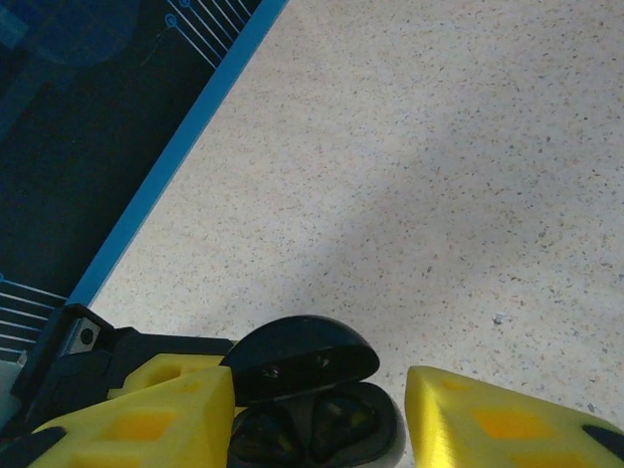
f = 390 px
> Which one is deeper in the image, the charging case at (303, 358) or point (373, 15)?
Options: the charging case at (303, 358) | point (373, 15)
point (373, 15)
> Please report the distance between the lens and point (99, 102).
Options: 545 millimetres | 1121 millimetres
545 millimetres
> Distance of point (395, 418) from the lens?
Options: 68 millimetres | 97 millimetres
97 millimetres
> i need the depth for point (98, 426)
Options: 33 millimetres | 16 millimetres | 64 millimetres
64 millimetres
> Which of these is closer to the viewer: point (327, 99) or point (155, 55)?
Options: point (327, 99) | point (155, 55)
point (327, 99)
